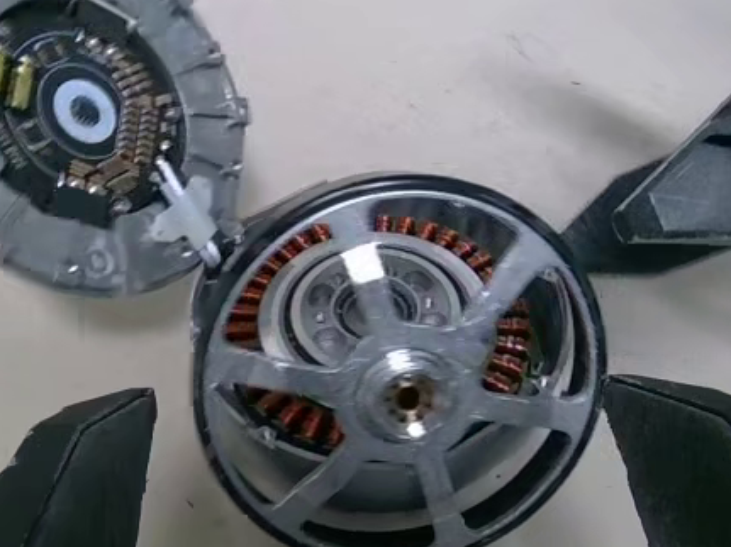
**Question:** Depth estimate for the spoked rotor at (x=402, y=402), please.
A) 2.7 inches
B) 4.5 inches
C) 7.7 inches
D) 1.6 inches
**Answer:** B

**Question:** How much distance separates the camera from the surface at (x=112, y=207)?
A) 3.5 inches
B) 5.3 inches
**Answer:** B

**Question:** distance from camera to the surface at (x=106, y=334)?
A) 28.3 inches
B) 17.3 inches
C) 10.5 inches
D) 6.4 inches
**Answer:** D

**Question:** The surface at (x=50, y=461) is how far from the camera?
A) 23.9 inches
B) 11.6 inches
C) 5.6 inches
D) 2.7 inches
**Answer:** D

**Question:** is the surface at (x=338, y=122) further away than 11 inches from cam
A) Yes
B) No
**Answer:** B

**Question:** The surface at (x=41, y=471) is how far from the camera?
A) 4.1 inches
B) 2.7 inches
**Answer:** B

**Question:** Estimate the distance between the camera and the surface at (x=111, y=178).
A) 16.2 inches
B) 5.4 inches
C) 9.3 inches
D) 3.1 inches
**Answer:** B

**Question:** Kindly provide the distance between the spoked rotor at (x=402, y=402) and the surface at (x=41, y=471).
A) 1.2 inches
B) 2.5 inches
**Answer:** B

